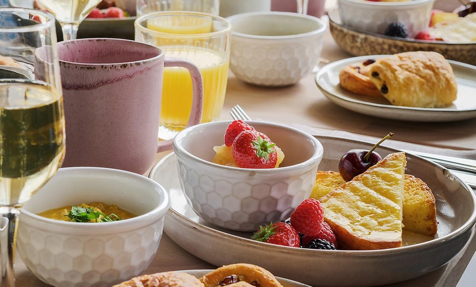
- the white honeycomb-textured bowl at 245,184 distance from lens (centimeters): 61.7
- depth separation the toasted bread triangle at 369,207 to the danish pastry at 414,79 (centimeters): 27.3
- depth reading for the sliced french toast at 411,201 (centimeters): 65.8
